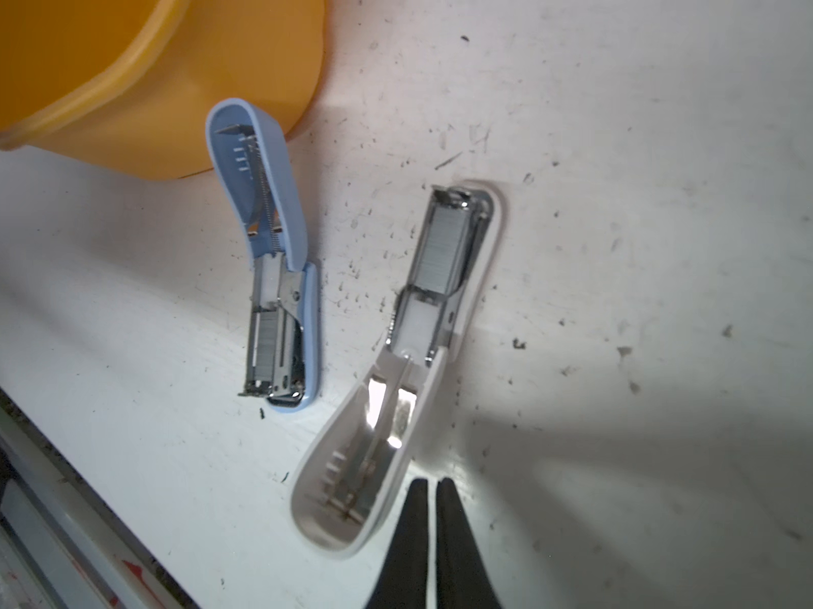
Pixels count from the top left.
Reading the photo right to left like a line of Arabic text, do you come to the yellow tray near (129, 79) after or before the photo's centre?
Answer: After.
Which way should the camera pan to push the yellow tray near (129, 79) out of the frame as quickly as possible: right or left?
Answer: Right.
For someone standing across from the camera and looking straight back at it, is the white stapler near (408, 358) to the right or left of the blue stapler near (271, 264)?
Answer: Left.
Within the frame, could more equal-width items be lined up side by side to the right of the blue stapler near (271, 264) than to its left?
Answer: Yes.
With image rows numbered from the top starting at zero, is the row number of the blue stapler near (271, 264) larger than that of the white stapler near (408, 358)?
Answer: No.
